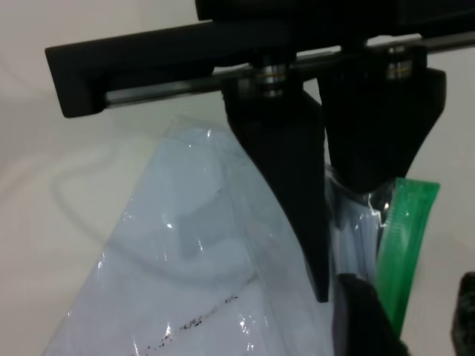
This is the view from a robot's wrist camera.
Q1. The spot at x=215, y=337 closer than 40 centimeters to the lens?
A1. yes

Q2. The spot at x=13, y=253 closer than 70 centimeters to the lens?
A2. yes

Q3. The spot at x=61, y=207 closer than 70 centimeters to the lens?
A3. yes

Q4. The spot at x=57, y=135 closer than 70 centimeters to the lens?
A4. yes

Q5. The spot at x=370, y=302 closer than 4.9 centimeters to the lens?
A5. no

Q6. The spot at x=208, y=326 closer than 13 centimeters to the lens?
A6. no

